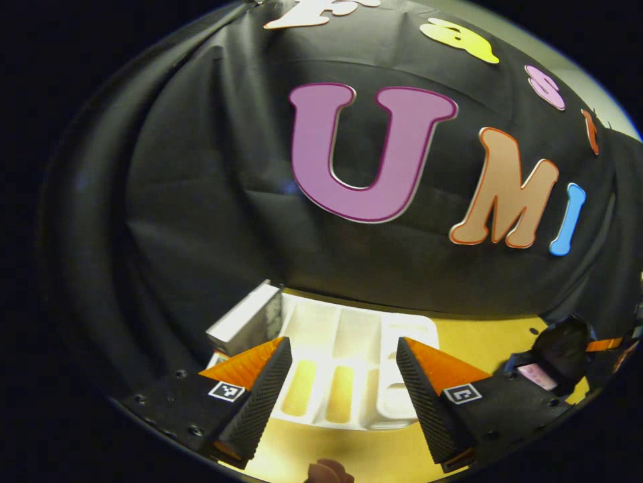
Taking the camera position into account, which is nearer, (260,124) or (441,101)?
(441,101)

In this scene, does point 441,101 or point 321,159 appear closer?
point 441,101

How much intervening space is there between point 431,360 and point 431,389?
0.029 metres

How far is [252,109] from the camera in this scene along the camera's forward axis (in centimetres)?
35.3

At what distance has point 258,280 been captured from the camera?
61.2 cm

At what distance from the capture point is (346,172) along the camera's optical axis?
37.8cm

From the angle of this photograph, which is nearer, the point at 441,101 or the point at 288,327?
the point at 441,101

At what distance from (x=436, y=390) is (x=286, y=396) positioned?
16.26 inches

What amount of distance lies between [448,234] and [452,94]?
360 mm

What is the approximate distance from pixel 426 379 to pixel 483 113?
0.526 m

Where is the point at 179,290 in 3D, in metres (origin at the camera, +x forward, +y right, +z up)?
(0.490, -0.401, -0.151)

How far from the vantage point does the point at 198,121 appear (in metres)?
0.338

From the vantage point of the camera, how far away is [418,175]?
0.298 meters

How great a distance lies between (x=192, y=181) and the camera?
402 millimetres

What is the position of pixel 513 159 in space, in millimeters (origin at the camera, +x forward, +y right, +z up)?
(290, 408, 210)

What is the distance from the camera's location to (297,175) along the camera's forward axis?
0.414 metres

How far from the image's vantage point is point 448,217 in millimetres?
401
